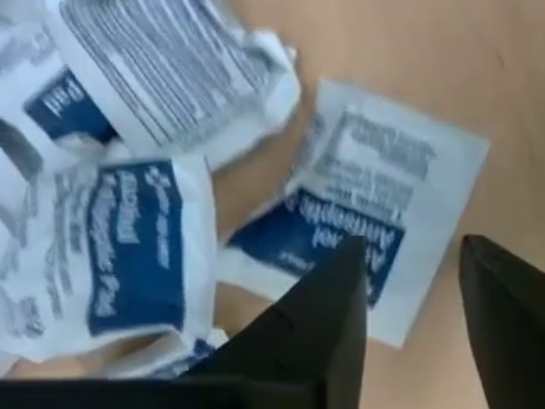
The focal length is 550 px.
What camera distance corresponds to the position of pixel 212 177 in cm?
12.3

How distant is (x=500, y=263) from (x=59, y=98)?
9.4cm

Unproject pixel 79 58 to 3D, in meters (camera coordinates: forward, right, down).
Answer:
(0.118, -0.038, -0.030)

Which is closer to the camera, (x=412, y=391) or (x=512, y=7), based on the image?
(x=512, y=7)

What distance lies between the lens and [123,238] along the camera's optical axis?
0.117m

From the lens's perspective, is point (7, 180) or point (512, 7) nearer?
point (512, 7)

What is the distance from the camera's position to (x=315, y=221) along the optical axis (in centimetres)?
11.6

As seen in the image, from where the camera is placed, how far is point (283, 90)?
110 millimetres

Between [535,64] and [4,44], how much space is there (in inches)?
4.34

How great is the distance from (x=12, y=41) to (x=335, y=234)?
0.261 ft

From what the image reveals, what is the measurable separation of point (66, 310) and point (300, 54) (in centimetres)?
6.9

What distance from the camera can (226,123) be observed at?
11.4 cm

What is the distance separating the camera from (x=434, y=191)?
4.27 inches

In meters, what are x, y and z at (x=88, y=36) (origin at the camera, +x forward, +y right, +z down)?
(0.115, -0.036, -0.034)

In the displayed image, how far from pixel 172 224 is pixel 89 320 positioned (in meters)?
0.025

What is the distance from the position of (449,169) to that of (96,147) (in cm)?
7.4

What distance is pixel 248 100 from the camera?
0.111 metres

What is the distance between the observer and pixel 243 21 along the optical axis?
115 millimetres

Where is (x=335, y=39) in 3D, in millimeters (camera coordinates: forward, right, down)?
(111, 13, -34)

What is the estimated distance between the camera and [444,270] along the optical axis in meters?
0.112

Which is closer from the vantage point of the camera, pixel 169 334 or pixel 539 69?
pixel 539 69
